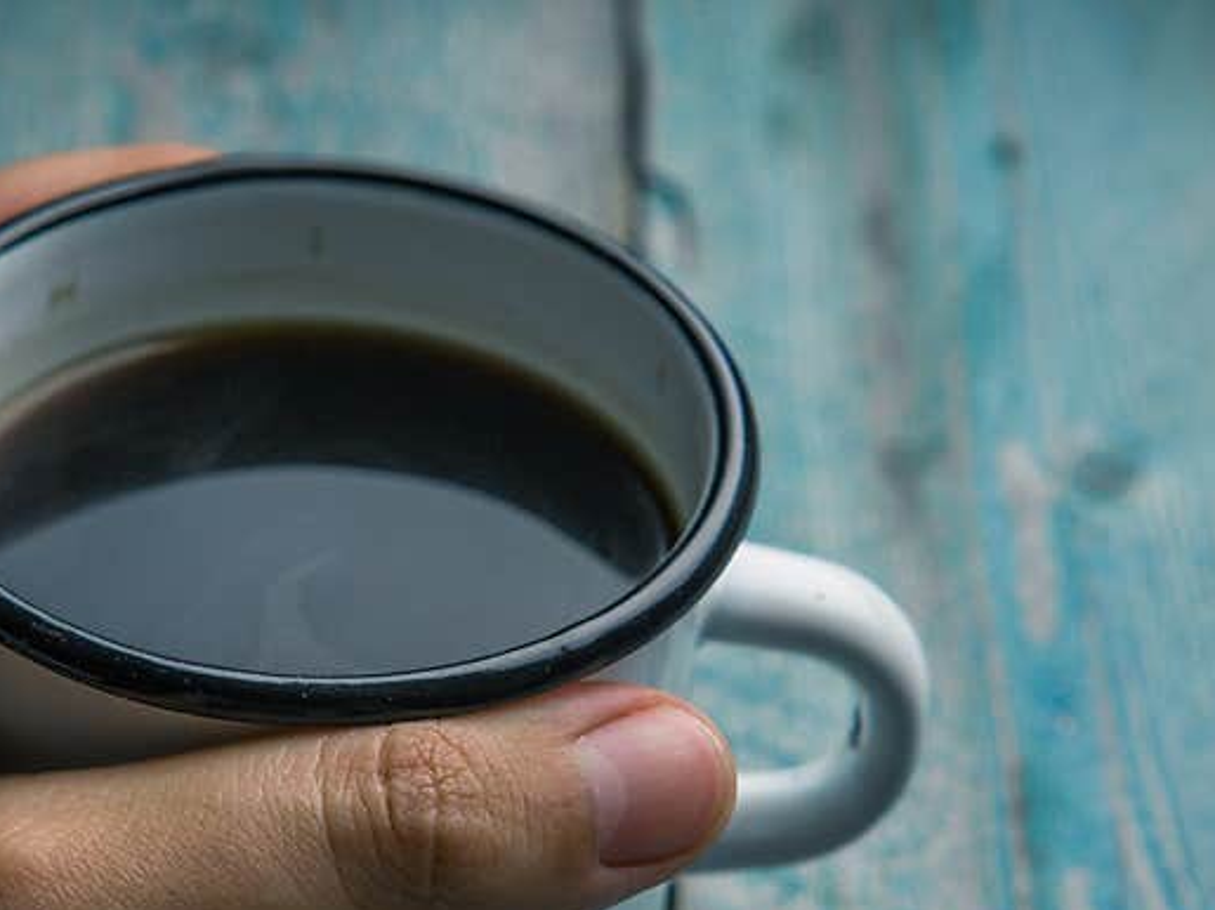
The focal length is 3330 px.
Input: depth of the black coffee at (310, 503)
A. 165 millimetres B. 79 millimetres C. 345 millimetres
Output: C
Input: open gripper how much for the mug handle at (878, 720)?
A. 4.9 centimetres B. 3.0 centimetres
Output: B
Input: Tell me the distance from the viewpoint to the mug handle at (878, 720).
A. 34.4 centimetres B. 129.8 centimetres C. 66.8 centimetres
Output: A
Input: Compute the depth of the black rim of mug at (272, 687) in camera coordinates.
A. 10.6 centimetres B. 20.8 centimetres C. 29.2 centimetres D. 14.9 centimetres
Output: C
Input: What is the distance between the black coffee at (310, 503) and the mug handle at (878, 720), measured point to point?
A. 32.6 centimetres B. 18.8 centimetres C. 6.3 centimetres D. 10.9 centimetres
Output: C
